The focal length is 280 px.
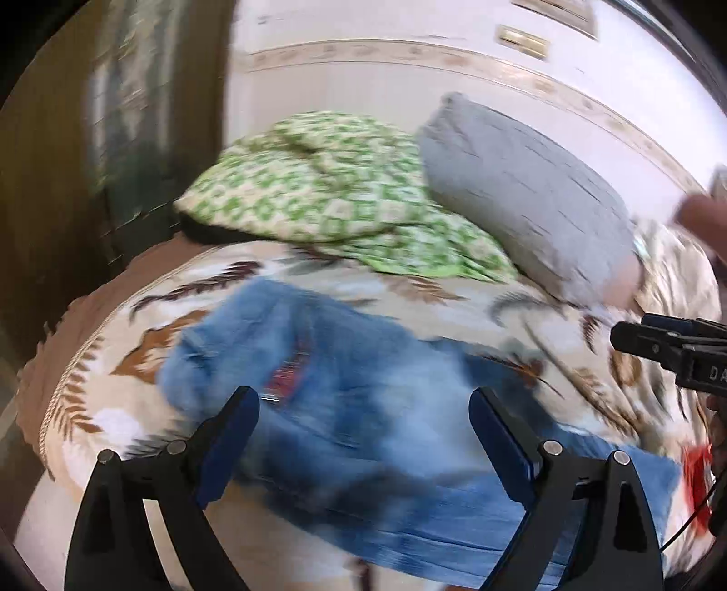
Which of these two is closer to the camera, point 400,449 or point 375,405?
point 400,449

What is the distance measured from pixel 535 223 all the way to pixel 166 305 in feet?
2.111

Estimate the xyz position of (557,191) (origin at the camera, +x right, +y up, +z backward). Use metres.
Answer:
(0.422, 0.263, -0.456)

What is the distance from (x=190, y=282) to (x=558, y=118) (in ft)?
3.566

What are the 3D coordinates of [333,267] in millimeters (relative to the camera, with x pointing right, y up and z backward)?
(-47, 73, -450)

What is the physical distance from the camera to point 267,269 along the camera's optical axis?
1.396 ft

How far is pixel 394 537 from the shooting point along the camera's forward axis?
5.24 inches

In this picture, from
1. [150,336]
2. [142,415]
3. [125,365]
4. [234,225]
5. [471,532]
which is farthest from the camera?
[234,225]

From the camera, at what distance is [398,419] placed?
0.660 ft

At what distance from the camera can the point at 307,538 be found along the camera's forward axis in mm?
150

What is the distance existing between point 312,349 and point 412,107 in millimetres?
864

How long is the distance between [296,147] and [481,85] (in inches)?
24.69

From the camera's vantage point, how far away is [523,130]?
0.498 meters

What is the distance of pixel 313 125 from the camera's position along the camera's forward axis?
0.532 metres

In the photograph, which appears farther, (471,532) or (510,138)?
(510,138)

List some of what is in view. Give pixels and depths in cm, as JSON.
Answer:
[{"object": "pants", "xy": [363, 409], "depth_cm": 21.4}]

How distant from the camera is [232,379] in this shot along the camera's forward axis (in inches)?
7.47

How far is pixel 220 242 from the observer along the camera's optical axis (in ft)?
1.553
